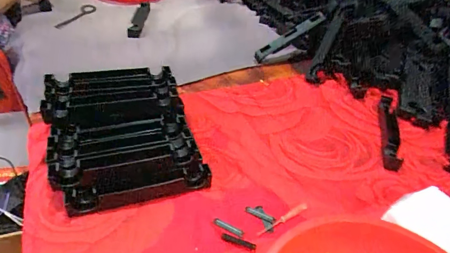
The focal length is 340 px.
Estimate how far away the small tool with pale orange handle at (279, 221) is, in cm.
46.5
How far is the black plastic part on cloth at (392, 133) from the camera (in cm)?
62.4
